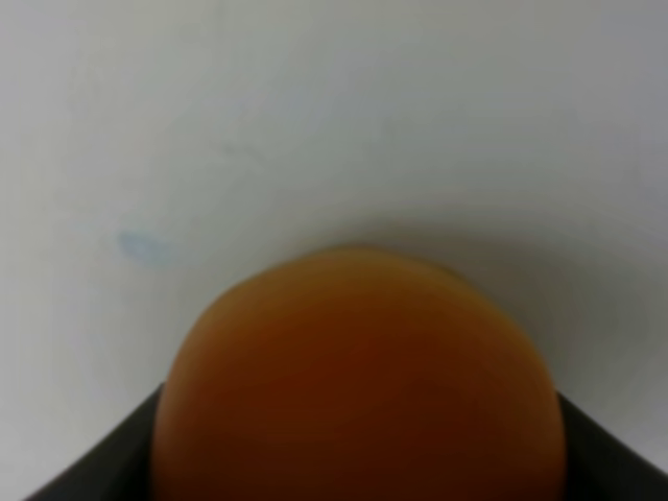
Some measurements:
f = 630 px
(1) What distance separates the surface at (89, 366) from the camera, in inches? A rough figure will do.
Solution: Maybe 6 in.
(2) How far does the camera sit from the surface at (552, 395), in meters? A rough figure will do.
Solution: The surface at (552, 395) sits about 0.11 m away.
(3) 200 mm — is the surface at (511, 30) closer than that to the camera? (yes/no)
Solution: yes
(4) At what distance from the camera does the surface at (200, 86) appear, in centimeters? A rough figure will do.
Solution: It's roughly 12 cm from the lens.
